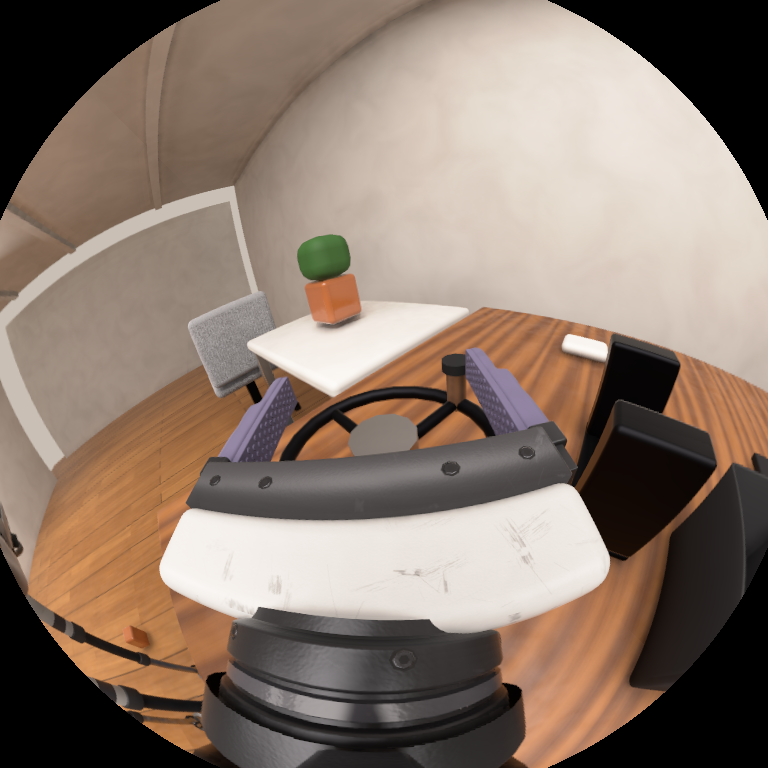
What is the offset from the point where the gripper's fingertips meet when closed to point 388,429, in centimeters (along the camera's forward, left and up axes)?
(0.4, -0.8, -3.3)

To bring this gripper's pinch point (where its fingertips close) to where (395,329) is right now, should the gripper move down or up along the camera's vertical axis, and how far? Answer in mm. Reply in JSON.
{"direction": "up", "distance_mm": 172}

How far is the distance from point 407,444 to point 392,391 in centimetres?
8.3

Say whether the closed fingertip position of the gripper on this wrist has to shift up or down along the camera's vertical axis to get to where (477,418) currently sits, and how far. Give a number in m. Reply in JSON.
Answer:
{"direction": "down", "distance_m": 0.029}

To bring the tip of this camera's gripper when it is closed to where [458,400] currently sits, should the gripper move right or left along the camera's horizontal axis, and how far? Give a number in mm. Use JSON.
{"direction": "right", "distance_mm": 62}

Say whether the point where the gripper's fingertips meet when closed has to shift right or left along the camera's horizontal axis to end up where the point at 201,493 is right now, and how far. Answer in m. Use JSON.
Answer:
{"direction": "left", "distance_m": 0.052}

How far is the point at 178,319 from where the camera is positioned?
314.4 cm

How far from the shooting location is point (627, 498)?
11.1 centimetres

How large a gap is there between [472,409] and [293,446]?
137 millimetres

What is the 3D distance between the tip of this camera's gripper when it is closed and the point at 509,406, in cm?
8.3

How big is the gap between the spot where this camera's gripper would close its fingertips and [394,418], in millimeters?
32

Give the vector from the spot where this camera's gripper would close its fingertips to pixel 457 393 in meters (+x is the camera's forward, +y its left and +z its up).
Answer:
(0.032, -0.060, -0.012)

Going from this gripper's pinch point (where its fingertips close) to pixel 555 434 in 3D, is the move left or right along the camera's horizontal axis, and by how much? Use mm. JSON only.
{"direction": "right", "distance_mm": 64}

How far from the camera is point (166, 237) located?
2511 millimetres

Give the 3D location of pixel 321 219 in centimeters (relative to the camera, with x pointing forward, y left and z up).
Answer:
(165.5, 49.5, 130.3)

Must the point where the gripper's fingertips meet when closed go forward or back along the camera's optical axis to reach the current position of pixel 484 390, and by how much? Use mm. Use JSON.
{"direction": "back", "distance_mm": 37}

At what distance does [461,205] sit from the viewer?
94.6cm

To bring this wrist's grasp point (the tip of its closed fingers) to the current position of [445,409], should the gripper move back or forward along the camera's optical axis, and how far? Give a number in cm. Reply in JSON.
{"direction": "forward", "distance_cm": 3.3}

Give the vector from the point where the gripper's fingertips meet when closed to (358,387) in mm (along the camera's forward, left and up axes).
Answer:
(351, 46, -12)

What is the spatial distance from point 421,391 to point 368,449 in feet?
0.279
